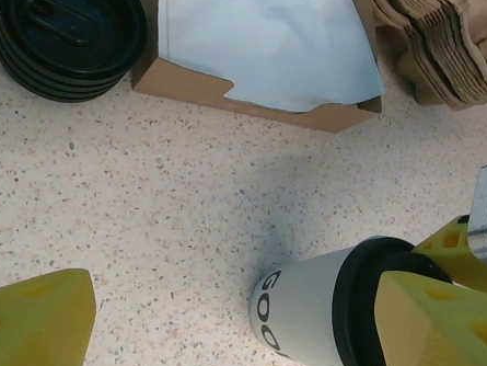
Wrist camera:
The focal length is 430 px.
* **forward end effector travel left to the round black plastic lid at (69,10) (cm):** 21.1
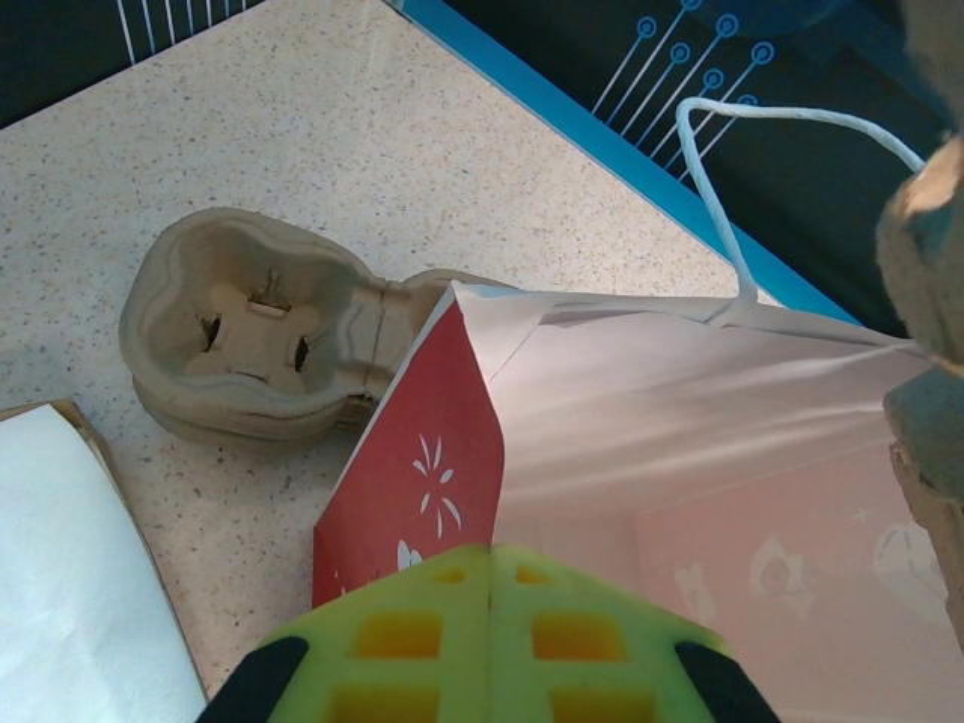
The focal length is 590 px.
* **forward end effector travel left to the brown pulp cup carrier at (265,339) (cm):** 20.9
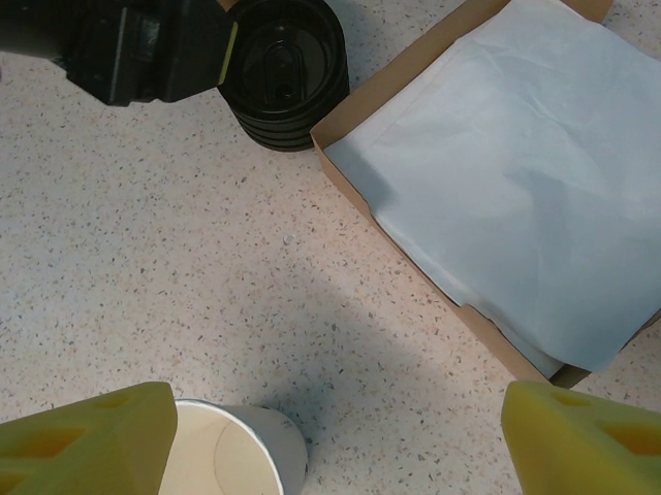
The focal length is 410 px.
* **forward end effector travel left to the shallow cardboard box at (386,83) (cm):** 23.0
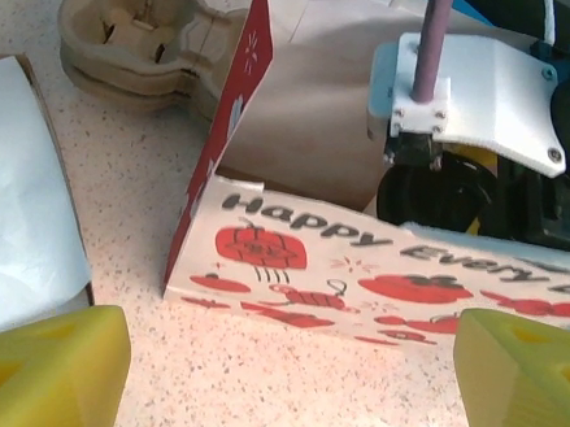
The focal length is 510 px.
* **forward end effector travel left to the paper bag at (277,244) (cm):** 11.3
